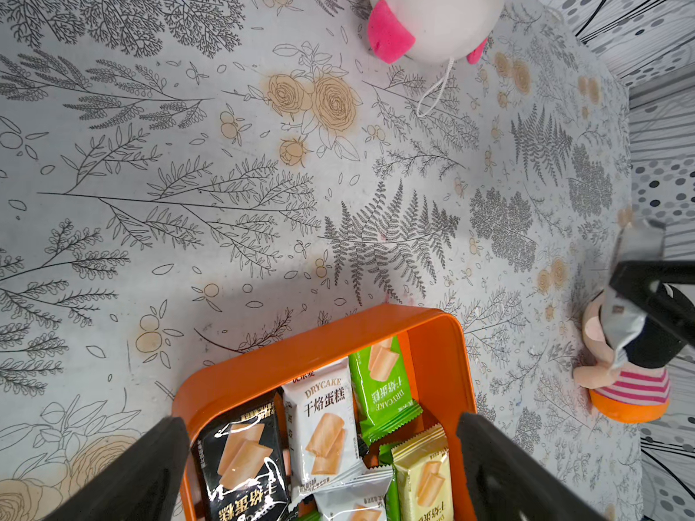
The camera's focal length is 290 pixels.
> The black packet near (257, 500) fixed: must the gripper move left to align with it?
yes
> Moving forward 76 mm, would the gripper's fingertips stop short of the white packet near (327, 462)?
no
